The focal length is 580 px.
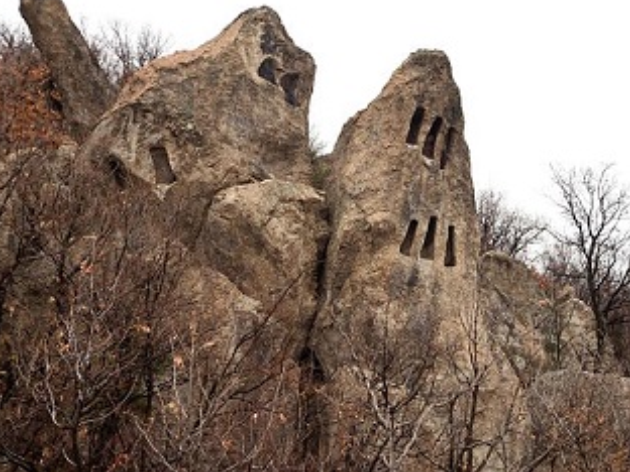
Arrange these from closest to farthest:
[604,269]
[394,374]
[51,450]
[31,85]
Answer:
[51,450], [394,374], [31,85], [604,269]

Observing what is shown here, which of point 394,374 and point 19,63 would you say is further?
point 19,63

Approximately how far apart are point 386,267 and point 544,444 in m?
7.04

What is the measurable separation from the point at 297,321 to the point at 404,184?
5050 millimetres

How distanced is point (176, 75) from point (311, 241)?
667cm

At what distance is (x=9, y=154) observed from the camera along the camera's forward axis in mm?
11838

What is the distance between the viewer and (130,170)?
53.0 feet

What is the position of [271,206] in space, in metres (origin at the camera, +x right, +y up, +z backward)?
(-1.16, 0.81, -16.39)

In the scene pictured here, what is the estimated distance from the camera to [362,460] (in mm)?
7429

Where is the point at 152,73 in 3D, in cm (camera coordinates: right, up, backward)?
(-492, 498, -1833)

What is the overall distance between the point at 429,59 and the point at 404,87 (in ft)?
4.37

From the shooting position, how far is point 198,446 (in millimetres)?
4814

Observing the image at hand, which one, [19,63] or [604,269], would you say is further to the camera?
[604,269]

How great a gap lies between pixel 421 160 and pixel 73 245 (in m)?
10.2

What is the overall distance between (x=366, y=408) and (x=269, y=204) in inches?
341

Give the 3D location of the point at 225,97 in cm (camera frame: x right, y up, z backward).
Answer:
(-274, 431, -1842)

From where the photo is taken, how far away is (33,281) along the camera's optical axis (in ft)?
38.8

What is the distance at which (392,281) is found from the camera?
50.7ft

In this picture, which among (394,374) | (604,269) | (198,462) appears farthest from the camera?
(604,269)

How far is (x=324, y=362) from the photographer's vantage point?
592 inches

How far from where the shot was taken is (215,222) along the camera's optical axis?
1588 centimetres

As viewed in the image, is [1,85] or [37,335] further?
[1,85]

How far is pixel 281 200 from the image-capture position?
16.7 m
